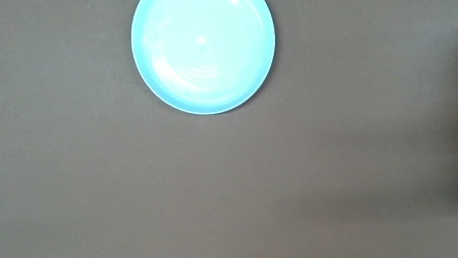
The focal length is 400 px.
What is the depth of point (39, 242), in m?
0.590
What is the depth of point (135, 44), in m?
0.515
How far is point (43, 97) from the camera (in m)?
0.544
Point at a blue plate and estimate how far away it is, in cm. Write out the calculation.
Position in the image: (202, 28)
Edge pixels: (131, 38), (274, 38)
Apparent size = 274 - 131 = 143 px
True size ≈ 18.5 cm
Depth = focal length * true size / apparent size = 400 * 18.5 / 143 = 51.7 cm
